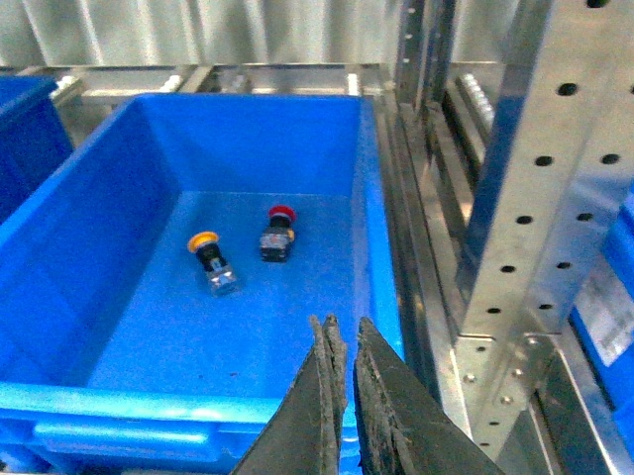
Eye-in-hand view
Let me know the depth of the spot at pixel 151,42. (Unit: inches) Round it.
That's 40 inches.
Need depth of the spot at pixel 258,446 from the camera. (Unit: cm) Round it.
I'd estimate 6 centimetres.
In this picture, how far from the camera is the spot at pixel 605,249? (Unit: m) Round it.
The depth is 0.33 metres.
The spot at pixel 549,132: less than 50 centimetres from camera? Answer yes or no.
Yes.
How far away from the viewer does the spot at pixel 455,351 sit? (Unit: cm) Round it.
Depth: 39 centimetres.
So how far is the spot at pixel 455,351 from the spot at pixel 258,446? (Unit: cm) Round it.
Just about 37 centimetres.
